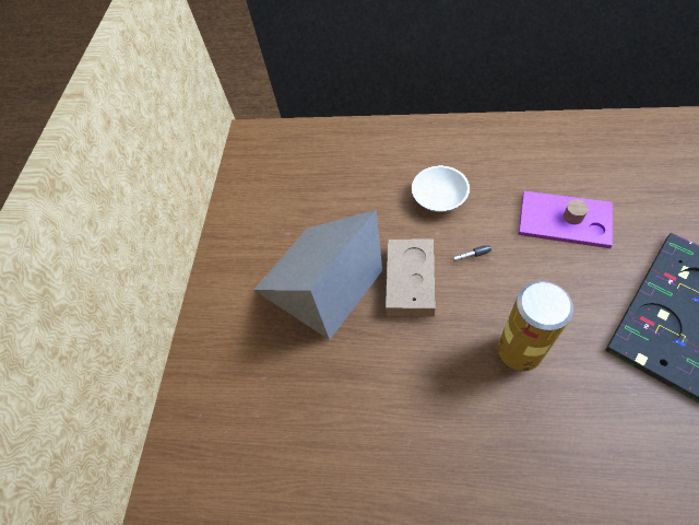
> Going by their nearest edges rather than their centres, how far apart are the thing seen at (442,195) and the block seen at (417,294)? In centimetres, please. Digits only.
4.8
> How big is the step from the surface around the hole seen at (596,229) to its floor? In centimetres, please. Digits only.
0.6
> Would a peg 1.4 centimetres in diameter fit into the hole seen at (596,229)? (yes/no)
Yes
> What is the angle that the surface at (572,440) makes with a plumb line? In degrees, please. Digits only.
90
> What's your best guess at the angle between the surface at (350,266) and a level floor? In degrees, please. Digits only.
90
